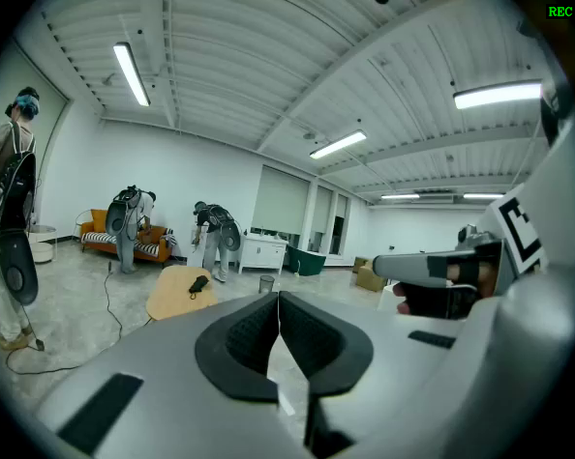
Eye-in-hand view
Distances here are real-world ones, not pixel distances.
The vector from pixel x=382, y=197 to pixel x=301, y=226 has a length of 8.7 ft.
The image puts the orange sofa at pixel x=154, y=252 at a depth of 5.6 ft.
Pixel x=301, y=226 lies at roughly 13.1 ft from the camera.
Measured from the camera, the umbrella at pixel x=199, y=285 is 3.3 ft away.
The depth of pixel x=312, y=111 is 5.6 ft.
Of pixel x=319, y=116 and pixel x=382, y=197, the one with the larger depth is pixel x=382, y=197.
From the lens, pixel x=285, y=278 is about 9.4 ft away.
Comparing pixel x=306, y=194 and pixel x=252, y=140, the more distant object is pixel x=306, y=194.
